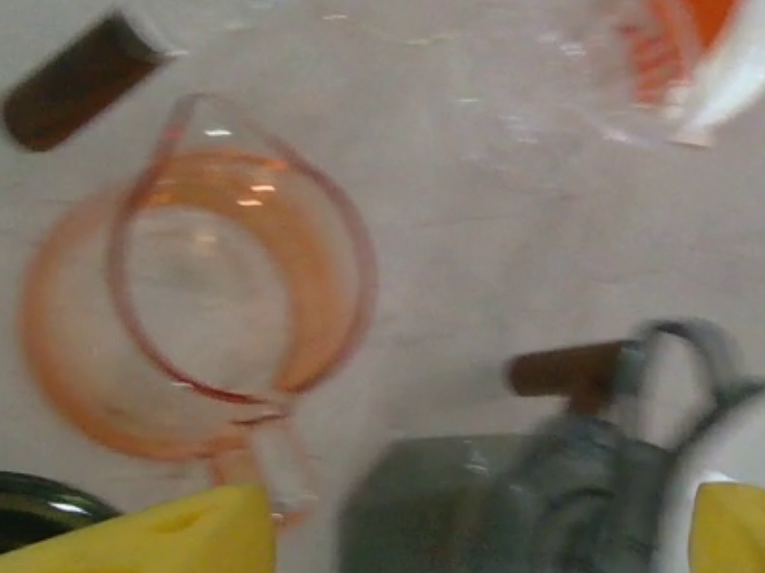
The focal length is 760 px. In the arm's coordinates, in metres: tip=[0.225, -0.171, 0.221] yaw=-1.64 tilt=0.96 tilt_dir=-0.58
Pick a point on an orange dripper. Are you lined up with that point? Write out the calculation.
Orange dripper: pixel (240, 257)
Going straight down, the gripper lands at: (124, 513)
Offset right in the image: about 0.029 m
Offset up in the image: about 0.095 m
Image right, in the arm's axes = (cos(yaw), sin(yaw)) = (cos(-1.64), sin(-1.64)) = (-0.069, -0.998)
Image up, in the arm's axes = (-sin(yaw), cos(yaw)) = (0.998, -0.069)
Move = offset right * image right + offset up * image up = 0.029 * (-0.069, -0.998) + 0.095 * (0.998, -0.069) = (0.093, -0.035) m
Goal = tip + move = (0.225, -0.171) + (0.093, -0.035) = (0.318, -0.206) m
Distance to move = sqrt(0.093^2 + (-0.035)^2) = 0.099 m
Lined up (within 0.02 m)? 0.099 >= 0.02, so no
